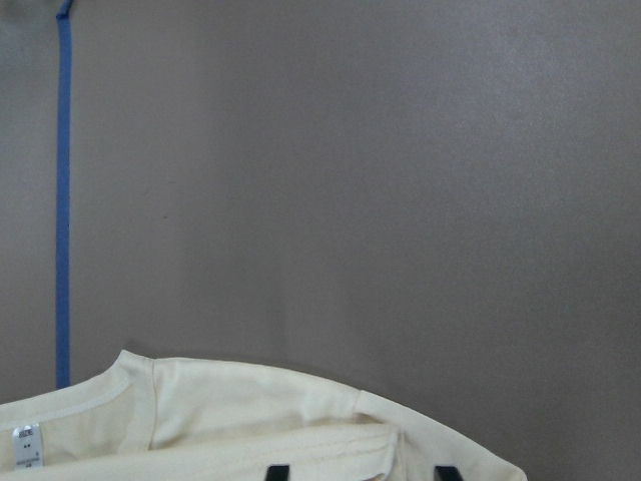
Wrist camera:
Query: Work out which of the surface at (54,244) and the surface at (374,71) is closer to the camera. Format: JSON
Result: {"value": "surface at (374,71)"}
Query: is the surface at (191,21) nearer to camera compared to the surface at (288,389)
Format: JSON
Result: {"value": false}
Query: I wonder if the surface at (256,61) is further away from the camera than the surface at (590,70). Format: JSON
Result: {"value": true}
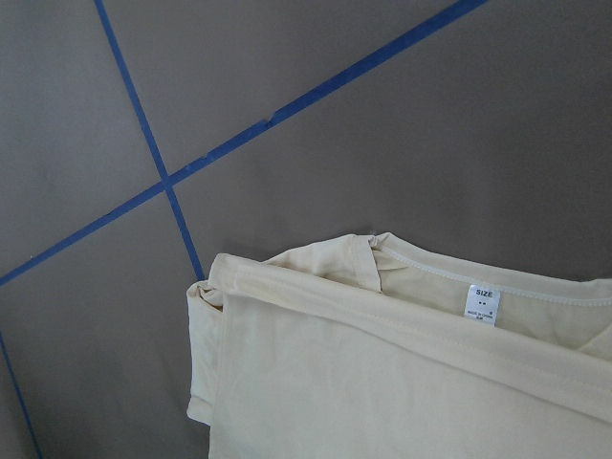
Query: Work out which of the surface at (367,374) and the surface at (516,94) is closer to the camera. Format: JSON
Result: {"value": "surface at (516,94)"}
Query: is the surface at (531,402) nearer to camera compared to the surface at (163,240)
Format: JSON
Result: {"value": true}
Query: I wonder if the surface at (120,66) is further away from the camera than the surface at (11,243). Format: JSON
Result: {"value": false}
